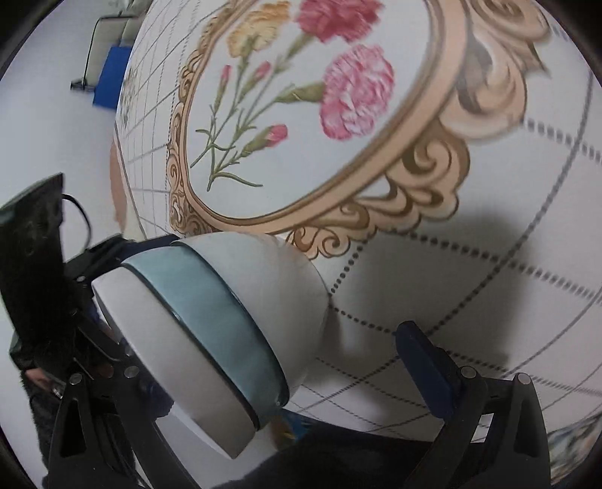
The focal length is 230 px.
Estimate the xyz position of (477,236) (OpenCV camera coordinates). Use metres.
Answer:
(0.069, -0.007, 0.071)

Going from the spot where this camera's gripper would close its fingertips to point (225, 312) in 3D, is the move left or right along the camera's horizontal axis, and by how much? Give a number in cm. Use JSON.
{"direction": "left", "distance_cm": 2.8}

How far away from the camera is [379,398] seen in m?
0.138

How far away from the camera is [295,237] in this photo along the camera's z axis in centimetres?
13.3

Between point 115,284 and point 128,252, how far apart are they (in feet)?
0.364

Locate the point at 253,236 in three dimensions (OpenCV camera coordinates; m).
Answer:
(-0.025, -0.011, 0.124)

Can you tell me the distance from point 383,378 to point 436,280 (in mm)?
80

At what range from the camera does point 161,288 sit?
7.2cm

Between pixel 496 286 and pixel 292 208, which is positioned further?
pixel 292 208

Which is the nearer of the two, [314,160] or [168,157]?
[314,160]

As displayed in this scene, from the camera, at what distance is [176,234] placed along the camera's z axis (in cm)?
25.1

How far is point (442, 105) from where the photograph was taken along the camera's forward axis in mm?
60

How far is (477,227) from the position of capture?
0.229ft

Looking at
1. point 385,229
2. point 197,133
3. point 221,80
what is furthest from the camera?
point 197,133

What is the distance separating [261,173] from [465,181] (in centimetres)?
10.7

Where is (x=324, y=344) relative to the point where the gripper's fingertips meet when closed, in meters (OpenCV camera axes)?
(0.016, 0.025, 0.023)

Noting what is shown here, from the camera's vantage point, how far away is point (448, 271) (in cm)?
8.4

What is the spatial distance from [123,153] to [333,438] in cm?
59.9

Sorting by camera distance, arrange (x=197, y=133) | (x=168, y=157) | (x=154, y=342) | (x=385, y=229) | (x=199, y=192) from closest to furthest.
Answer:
(x=154, y=342), (x=385, y=229), (x=197, y=133), (x=199, y=192), (x=168, y=157)

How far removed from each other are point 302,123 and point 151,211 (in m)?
0.303

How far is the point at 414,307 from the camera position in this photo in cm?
10.0

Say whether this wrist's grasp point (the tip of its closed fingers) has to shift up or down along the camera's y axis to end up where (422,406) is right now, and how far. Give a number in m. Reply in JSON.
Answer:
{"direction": "down", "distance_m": 0.064}

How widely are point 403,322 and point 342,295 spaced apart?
0.123 ft

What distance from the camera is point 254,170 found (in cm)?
13.3

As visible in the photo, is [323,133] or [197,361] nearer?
[197,361]

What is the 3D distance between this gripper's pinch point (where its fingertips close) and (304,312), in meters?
0.027

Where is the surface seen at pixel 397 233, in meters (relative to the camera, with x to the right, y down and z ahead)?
(0.042, -0.010, 0.094)
